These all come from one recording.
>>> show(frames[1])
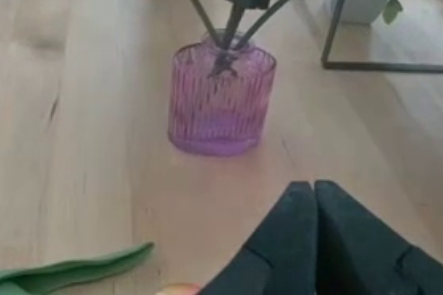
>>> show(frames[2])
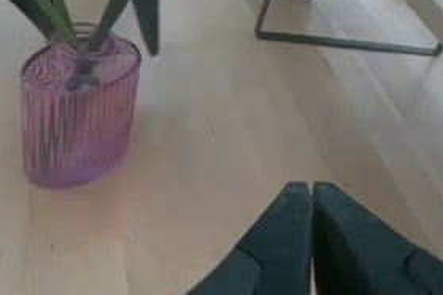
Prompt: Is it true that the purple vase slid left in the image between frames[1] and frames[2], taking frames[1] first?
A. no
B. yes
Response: B

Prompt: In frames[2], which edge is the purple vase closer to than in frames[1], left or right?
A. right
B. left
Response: B

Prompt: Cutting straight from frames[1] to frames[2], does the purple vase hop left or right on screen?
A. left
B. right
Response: A

